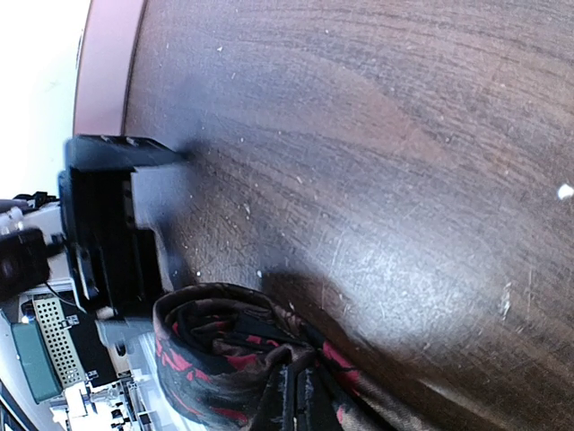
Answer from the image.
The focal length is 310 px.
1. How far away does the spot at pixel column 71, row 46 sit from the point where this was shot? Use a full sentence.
The spot at pixel column 71, row 46 appears at a camera distance of 44.3 cm.
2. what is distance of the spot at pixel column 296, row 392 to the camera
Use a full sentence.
The scene depth at the spot at pixel column 296, row 392 is 7.3 cm.
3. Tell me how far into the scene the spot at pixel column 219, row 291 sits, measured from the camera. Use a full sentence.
The estimated depth of the spot at pixel column 219, row 291 from the camera is 11.3 cm.
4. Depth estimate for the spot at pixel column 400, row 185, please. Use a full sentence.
The distance from the camera to the spot at pixel column 400, row 185 is 7.1 cm.
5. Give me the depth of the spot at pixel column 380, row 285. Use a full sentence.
Measured from the camera, the spot at pixel column 380, row 285 is 7.7 cm away.
